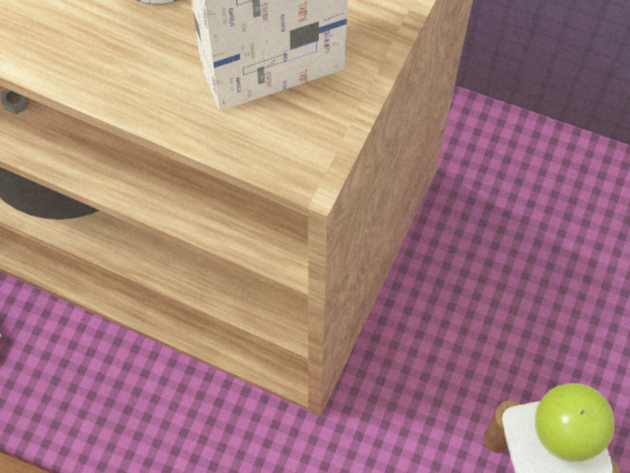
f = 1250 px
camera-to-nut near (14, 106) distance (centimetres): 100.6
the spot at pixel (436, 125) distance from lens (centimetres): 119.1
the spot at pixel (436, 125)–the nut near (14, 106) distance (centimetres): 40.3
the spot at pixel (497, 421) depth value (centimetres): 116.9
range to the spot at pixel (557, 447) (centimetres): 111.2
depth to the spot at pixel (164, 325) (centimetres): 128.4
